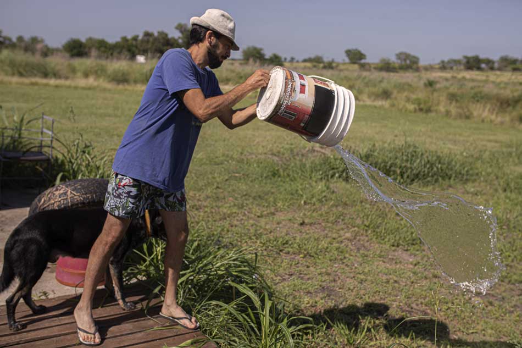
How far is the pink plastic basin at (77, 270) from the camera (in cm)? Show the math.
Endpoints: (55, 270), (105, 276)
True span ≈ 37.5 cm
Apparent span = sqrt((105 - 55)^2 + (276 - 270)^2) = 50 px
Focal length ≈ 500 px
Depth = focal length * true span / apparent span = 500 * 37.5 / 50 = 375.0 cm
